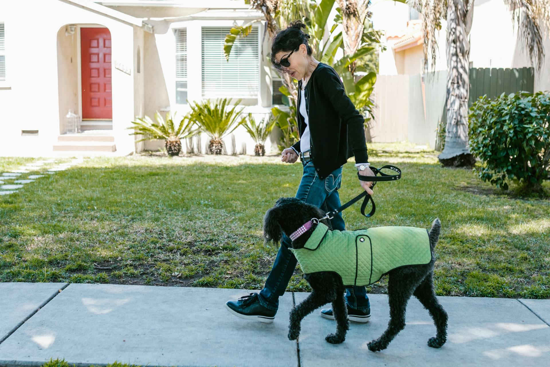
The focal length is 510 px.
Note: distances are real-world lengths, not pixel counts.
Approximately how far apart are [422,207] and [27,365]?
5.43 meters

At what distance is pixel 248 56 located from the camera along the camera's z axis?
13.8m

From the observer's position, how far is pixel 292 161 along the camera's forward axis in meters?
3.88

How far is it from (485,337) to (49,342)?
2.79m

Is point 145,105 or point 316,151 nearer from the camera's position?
point 316,151

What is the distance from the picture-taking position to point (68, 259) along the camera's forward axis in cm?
482

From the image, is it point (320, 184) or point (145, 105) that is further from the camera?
point (145, 105)

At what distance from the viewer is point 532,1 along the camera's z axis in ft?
31.4

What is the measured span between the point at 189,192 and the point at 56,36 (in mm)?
7727

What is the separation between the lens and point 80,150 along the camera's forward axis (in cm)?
1330

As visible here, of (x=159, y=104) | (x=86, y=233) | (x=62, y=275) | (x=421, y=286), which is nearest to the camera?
(x=421, y=286)

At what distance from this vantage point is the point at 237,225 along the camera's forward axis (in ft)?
20.1

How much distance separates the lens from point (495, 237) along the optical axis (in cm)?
571

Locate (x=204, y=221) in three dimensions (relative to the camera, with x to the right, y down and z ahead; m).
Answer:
(-0.86, 0.47, 6.29)

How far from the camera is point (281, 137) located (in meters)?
13.8

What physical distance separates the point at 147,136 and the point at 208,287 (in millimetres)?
10164

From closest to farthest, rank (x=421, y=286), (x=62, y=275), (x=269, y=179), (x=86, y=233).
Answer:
(x=421, y=286) < (x=62, y=275) < (x=86, y=233) < (x=269, y=179)

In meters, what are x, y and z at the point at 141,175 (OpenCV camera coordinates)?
(-2.53, -0.16, 9.72)

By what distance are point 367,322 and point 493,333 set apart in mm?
830

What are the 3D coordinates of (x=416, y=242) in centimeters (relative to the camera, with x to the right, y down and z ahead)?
(83, 34, 301)

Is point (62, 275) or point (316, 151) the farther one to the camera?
point (62, 275)

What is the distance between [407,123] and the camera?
1730 cm

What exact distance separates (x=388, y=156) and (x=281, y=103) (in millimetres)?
3345
